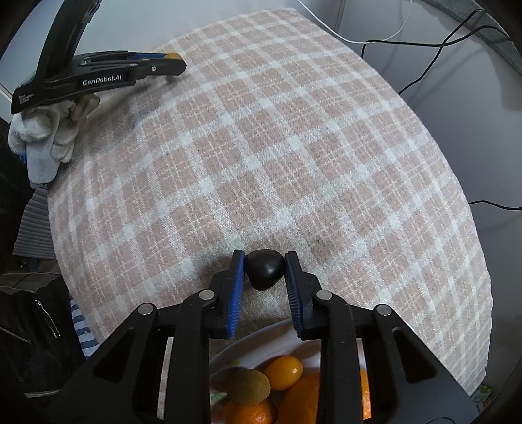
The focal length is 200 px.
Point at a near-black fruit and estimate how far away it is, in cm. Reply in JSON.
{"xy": [265, 264], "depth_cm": 11.0}
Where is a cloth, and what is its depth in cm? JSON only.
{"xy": [280, 143], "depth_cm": 15.6}
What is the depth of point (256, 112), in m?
0.163
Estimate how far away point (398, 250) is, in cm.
13.5
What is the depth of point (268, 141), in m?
0.157
